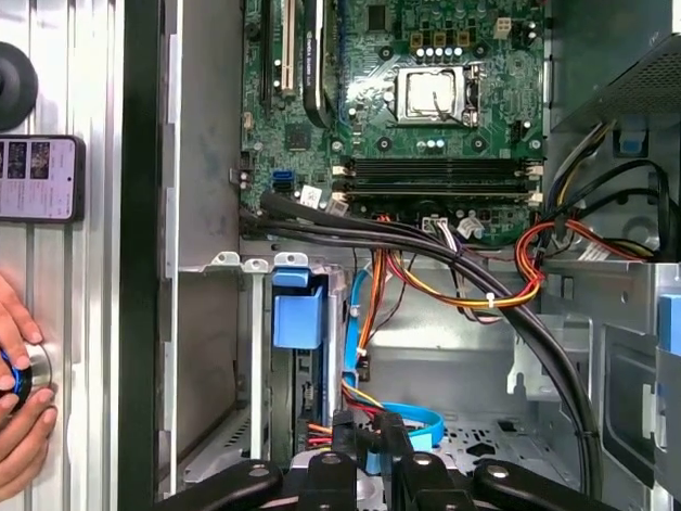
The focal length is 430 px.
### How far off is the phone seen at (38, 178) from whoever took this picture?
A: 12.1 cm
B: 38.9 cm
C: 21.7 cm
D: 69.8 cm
B

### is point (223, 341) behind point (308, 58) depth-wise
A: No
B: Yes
B

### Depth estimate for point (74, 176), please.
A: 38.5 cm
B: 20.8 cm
A

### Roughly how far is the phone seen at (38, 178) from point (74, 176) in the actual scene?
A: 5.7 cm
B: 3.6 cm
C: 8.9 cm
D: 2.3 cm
B

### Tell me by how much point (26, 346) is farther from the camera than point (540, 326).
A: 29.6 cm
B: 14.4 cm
B

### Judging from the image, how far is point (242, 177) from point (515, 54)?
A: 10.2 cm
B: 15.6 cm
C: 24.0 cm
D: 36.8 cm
C

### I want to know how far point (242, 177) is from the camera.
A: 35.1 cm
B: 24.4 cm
A

